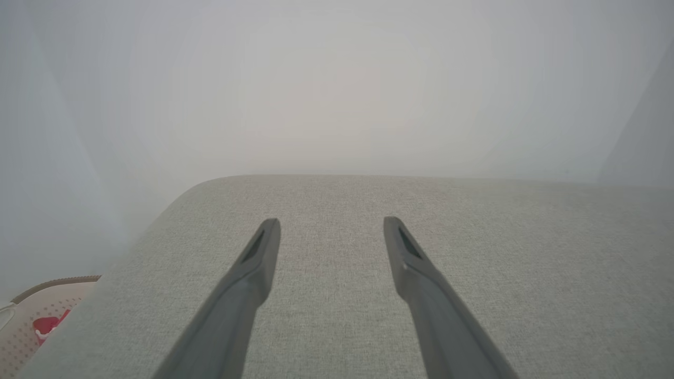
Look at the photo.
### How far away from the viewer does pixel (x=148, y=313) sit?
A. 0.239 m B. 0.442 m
A. 0.239 m

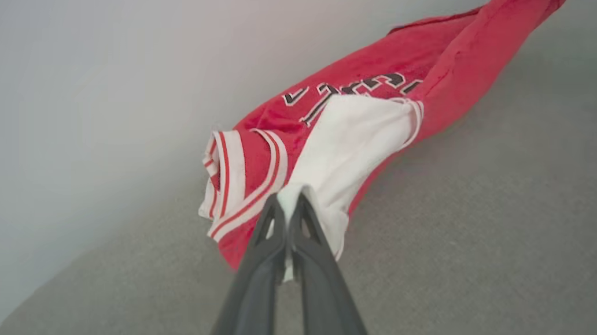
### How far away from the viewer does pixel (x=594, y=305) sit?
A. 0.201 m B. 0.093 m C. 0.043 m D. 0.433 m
A. 0.201 m

